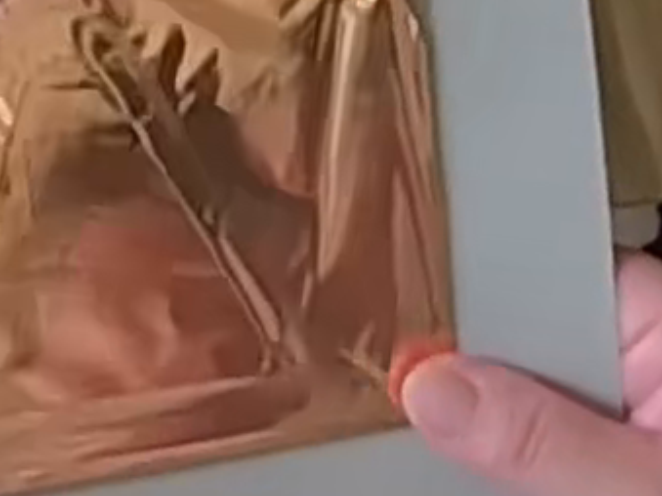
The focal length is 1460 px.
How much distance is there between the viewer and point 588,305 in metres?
0.309

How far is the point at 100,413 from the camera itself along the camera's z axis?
302 mm

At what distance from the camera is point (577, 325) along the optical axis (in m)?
0.311

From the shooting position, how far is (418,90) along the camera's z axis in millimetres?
298

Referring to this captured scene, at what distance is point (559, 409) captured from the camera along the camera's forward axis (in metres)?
0.297

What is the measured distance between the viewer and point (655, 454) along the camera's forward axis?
29.4cm

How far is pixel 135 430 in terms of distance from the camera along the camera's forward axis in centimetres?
30.4

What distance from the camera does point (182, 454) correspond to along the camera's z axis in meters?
0.307

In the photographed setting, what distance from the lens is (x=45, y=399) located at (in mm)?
299
